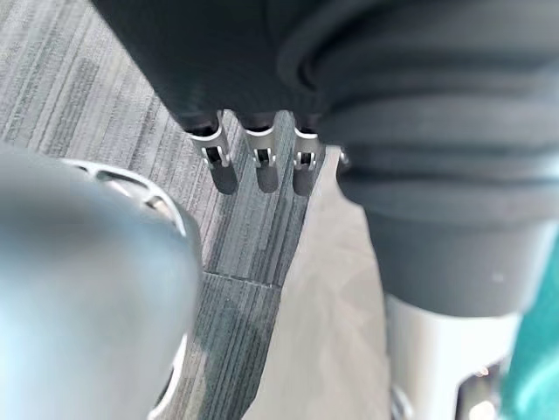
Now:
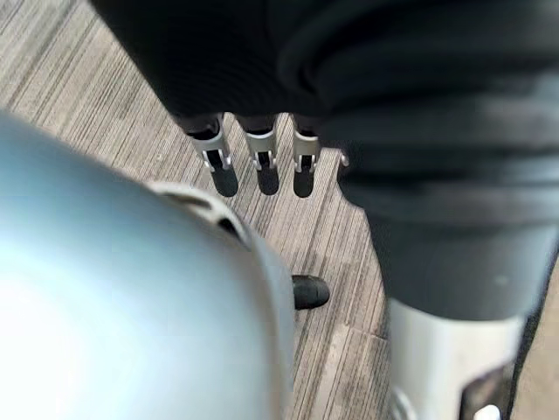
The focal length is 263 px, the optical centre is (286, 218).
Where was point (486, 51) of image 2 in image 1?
on the gripper
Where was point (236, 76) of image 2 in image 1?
on the gripper
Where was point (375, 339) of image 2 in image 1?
[202, 275]
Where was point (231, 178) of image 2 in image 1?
on the gripper
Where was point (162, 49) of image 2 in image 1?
on the gripper
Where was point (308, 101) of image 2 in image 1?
on the gripper
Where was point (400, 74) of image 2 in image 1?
on the gripper
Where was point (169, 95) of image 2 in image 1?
on the gripper
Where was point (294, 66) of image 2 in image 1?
on the gripper
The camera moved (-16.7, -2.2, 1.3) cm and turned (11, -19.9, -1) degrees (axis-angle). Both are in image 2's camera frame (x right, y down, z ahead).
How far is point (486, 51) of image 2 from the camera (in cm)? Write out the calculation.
In image 1: it moves with the camera, so can't triangulate
Depth by eye ≈ 4.3 cm
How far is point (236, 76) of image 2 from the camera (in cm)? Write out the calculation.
In image 1: it moves with the camera, so can't triangulate
Depth by eye ≈ 7.1 cm
